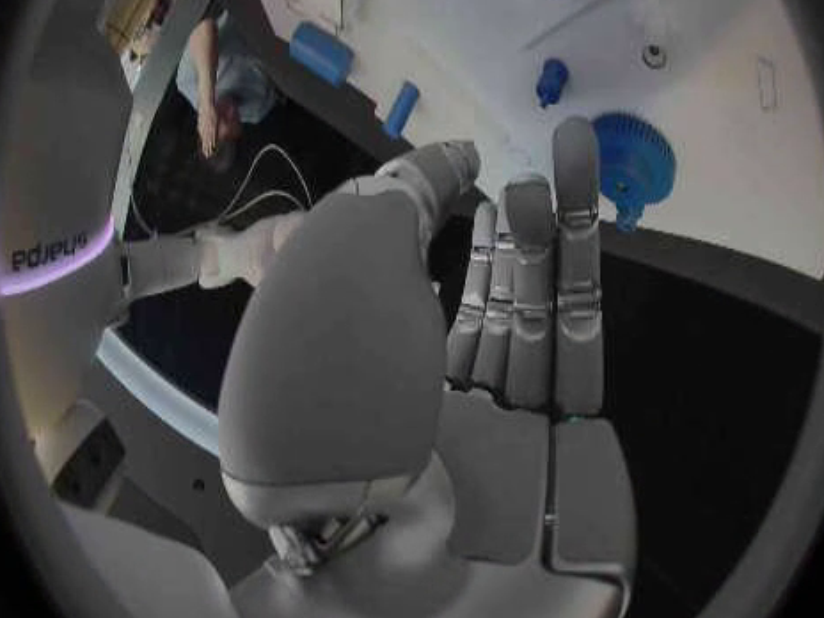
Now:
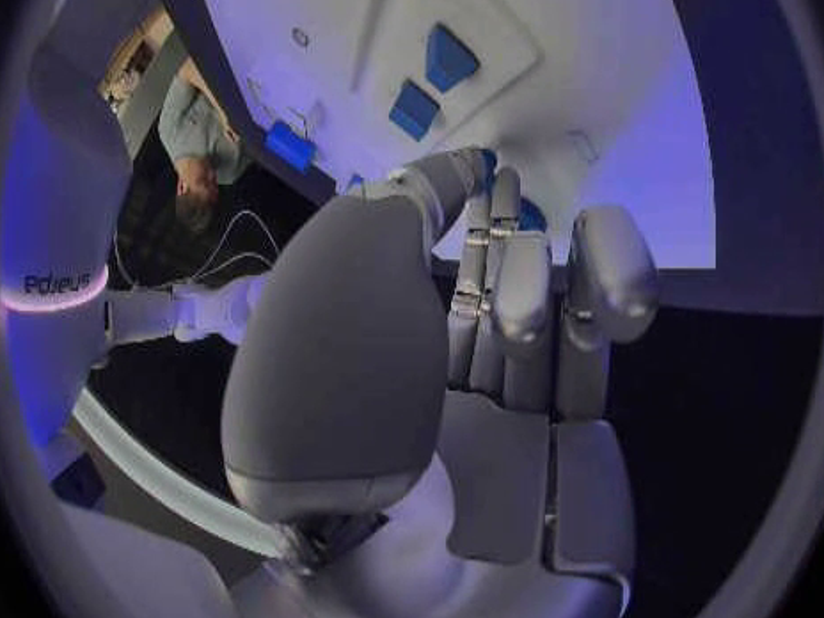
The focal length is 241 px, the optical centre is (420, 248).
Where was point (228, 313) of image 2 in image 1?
[253, 257]
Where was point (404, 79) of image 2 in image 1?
out of view
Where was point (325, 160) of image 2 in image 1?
[365, 73]
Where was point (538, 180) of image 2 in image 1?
[690, 113]
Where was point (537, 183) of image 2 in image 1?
[685, 118]
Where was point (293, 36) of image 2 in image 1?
out of view
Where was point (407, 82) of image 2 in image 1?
out of view
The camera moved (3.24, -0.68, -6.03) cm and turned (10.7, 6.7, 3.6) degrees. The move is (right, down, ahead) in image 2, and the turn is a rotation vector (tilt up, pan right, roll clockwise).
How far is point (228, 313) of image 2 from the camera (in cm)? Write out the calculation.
Same point in image 1: (253, 257)
Lens distortion: too large to triangulate
Depth ≈ 39.9 cm
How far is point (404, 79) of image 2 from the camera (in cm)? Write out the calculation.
Same point in image 1: out of view, so can't triangulate
Depth ≈ 11.9 cm
